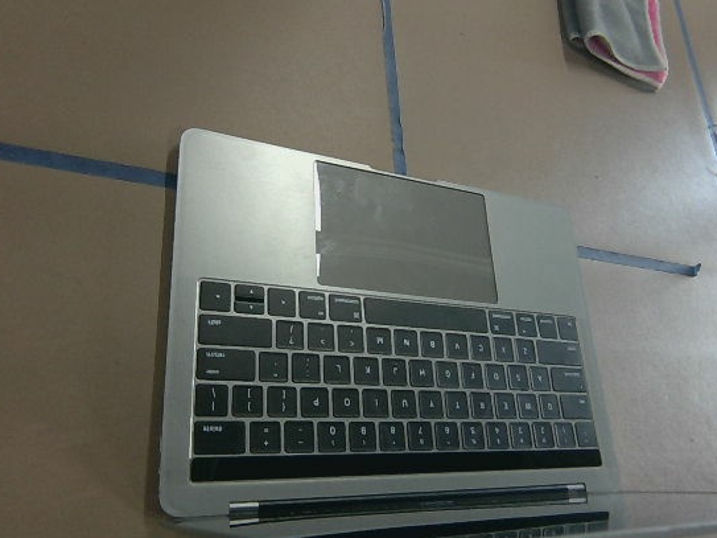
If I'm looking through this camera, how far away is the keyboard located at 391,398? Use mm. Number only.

366

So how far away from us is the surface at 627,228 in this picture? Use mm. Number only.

534

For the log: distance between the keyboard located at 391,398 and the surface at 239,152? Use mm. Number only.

175

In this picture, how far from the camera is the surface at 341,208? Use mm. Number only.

397

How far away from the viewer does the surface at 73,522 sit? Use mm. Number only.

281

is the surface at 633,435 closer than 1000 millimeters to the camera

Yep

